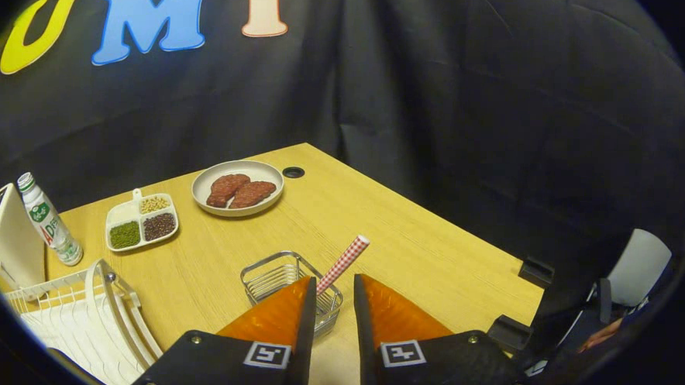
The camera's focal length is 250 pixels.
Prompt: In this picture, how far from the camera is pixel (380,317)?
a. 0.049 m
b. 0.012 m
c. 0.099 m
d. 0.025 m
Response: c. 0.099 m

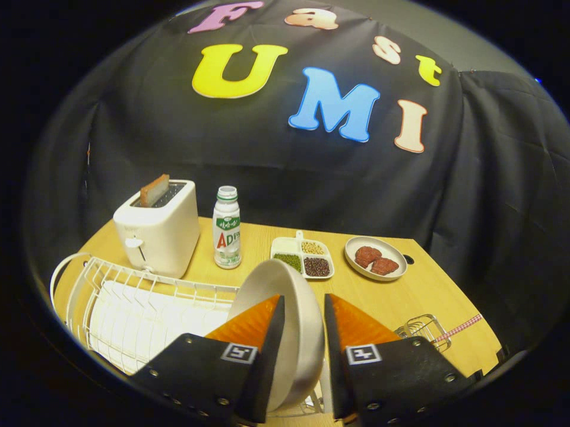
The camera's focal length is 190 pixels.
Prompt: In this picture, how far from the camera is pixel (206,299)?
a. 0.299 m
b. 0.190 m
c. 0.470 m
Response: a. 0.299 m

